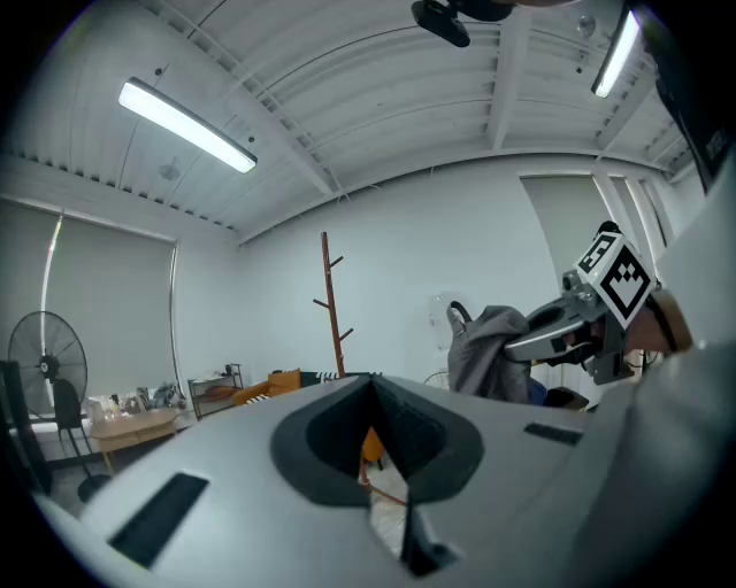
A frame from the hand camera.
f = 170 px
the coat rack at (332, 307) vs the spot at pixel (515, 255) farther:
spot at pixel (515, 255)
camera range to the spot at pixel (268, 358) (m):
2.16
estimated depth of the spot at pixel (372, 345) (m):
1.71
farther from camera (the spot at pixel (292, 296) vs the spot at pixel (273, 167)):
spot at pixel (292, 296)
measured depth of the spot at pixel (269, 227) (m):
2.26
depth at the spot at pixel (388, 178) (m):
1.73
